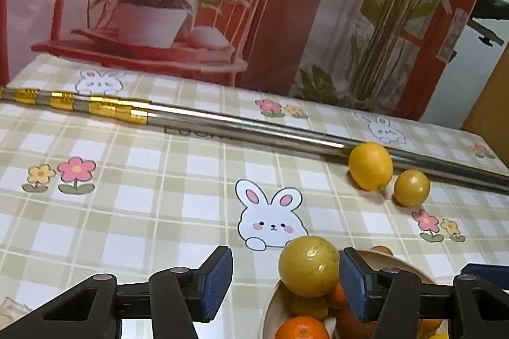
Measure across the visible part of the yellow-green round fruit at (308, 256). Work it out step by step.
Physical span ≈ 4.4 cm
Edges: (308, 235), (308, 297)
Apparent span = 297 − 235 = 62 px
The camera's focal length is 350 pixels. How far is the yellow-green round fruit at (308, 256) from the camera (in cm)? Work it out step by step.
Depth = focal length × physical span / apparent span = 350 × 4.4 / 62 = 24.8 cm
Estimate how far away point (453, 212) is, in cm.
43.6
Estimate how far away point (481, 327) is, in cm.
6.5
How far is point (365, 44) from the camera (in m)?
0.717
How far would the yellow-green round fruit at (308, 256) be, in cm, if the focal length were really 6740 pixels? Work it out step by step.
Depth = focal length × physical span / apparent span = 6740 × 4.4 / 62 = 478.3 cm
